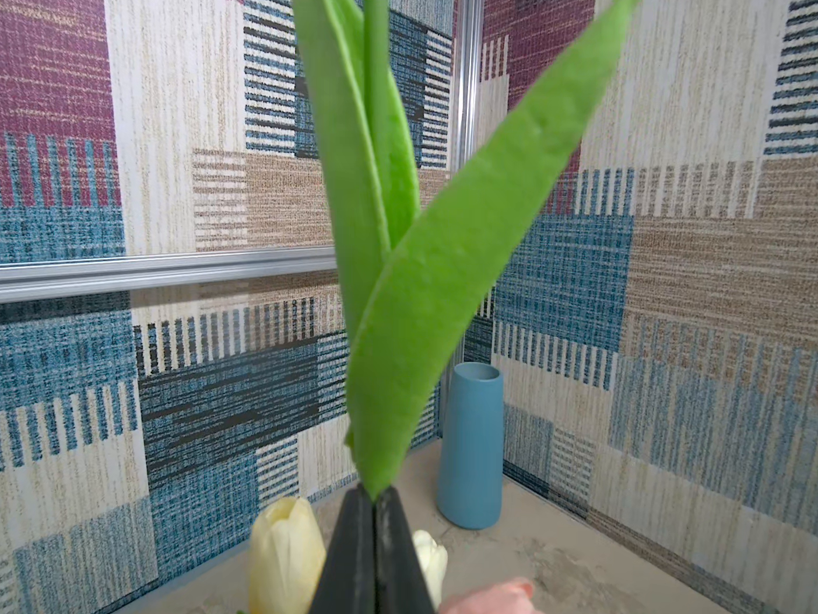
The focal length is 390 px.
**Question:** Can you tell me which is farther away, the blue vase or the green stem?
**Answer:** the blue vase

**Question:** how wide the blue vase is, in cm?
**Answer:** approx. 8.7 cm

